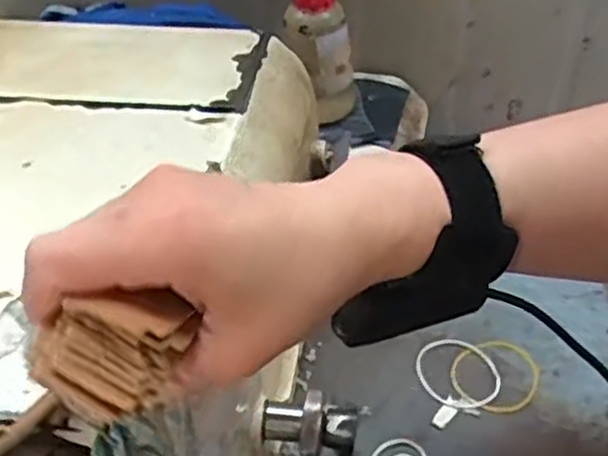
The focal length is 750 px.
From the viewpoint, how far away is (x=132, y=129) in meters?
0.43

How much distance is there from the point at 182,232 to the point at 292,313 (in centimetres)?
5.0

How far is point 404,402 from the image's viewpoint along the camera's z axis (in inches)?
17.65

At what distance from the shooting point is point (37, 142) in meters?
0.42

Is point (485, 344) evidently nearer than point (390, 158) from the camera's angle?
No

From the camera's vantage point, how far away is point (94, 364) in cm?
23.4

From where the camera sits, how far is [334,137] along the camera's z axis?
63.9 centimetres

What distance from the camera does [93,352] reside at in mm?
235

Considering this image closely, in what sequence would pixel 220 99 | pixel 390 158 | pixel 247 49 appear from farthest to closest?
pixel 247 49
pixel 220 99
pixel 390 158

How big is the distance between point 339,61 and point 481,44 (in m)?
0.14

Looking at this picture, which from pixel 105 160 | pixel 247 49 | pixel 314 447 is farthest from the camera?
pixel 247 49

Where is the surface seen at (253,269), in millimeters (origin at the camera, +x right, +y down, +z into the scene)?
(-17, 14, 249)

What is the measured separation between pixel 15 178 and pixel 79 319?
0.604 ft

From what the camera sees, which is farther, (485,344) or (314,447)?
(485,344)

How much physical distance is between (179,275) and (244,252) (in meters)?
0.02

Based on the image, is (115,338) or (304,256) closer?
(115,338)

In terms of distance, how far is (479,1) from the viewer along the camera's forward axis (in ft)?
2.08

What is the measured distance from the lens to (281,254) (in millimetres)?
257

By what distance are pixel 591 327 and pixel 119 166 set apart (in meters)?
0.32

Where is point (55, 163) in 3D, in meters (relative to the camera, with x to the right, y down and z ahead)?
(-0.133, -0.034, 0.407)

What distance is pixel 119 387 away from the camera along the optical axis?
23.4cm

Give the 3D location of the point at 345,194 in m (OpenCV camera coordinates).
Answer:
(0.016, -0.013, 0.280)
